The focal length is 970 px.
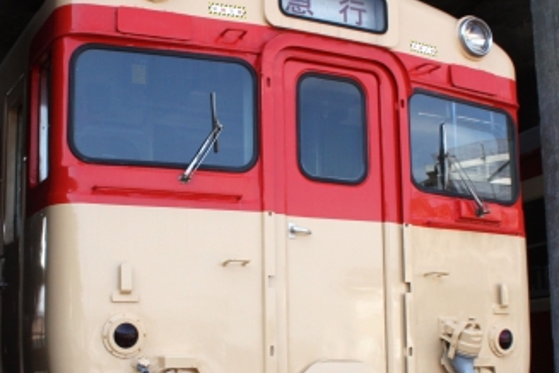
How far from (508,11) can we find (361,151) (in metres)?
7.76

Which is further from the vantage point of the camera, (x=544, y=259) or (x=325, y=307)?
(x=544, y=259)

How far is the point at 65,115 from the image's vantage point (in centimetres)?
485

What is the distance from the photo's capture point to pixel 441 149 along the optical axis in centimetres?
592

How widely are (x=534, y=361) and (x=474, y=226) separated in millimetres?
3257

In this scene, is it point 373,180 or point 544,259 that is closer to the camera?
point 373,180

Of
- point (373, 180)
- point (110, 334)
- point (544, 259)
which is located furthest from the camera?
point (544, 259)

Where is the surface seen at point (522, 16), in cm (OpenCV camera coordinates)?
(313, -218, 1284)

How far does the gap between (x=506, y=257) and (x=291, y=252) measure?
1589 mm

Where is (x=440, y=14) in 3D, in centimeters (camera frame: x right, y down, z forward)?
(99, -106, 612)

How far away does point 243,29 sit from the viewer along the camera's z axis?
5306 mm

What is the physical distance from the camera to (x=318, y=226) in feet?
17.3

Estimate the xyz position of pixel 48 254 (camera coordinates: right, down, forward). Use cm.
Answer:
(-114, 33, 474)

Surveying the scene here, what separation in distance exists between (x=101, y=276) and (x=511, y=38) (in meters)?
10.2

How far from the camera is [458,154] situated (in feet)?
19.7

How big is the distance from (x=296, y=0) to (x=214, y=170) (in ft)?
3.67

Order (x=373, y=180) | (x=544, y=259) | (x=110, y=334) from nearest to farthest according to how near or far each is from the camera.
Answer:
(x=110, y=334)
(x=373, y=180)
(x=544, y=259)

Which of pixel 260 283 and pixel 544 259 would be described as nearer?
pixel 260 283

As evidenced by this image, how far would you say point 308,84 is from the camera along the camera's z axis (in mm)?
5498

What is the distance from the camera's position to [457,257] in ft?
18.9

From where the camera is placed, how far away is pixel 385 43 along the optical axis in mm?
5715

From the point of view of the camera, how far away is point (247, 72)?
17.4 feet

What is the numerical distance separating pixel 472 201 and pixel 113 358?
2506mm
